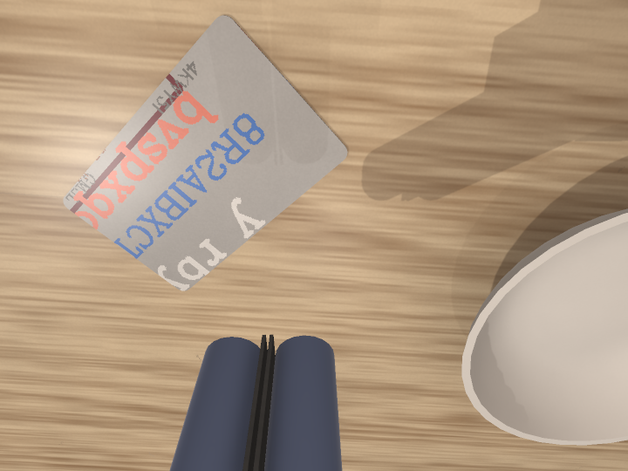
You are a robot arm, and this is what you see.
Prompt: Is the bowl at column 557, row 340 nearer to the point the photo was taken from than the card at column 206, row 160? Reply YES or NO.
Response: NO

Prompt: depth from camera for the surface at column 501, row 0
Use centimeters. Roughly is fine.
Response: roughly 10 cm

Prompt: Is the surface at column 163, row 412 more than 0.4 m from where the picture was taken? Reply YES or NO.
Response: NO

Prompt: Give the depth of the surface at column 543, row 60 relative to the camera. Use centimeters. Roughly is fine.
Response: roughly 11 cm

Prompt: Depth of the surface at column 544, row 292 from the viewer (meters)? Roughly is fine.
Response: roughly 0.15 m

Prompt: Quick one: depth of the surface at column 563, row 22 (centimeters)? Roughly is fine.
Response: roughly 11 cm

